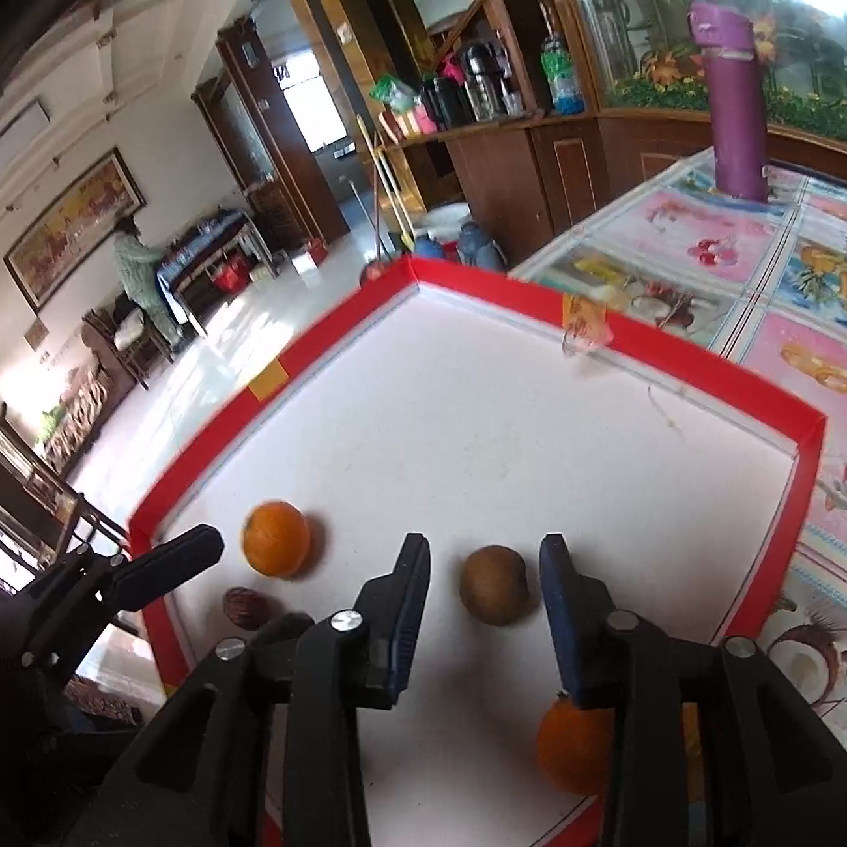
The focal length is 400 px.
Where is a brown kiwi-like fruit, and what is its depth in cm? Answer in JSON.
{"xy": [494, 585], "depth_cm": 11.2}
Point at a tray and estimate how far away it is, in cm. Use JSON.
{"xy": [685, 365], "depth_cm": 15.5}
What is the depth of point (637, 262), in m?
0.25
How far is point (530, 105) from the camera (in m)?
1.05
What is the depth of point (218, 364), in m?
2.23
